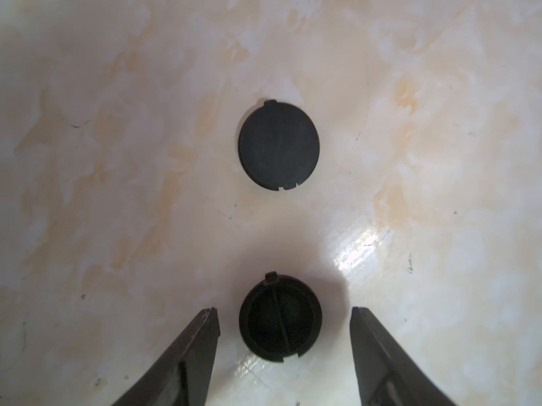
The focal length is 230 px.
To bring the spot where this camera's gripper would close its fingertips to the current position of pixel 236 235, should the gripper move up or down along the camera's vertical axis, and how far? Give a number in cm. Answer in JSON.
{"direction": "up", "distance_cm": 3.4}

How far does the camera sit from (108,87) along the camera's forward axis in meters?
0.098

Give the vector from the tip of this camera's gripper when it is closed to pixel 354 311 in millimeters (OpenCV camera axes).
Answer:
(30, -5, -3)

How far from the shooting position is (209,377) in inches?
3.59

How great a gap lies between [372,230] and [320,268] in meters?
0.029

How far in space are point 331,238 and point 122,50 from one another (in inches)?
4.69

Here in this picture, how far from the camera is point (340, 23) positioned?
0.321 feet

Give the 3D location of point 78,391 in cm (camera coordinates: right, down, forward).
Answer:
(-8.6, 7.9, 10.8)

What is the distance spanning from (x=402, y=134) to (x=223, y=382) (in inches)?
5.39

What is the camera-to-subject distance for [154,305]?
0.348 ft

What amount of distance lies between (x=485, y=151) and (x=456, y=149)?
1.5 cm

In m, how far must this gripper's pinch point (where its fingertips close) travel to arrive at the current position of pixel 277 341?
0.012

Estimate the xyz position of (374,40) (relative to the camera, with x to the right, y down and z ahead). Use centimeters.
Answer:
(4.7, -6.9, 9.9)

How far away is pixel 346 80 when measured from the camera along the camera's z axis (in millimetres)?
100

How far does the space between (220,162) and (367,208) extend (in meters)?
0.071

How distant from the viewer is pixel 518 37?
0.100 m

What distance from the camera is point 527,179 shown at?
105 mm

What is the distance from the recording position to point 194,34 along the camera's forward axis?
3.83 inches

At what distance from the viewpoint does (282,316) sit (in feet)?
0.339

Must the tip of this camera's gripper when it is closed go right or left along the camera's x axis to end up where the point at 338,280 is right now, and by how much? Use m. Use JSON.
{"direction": "right", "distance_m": 0.028}

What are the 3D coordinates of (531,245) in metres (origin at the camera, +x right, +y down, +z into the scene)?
(0.130, 0.020, 0.108)

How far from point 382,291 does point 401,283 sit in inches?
0.41
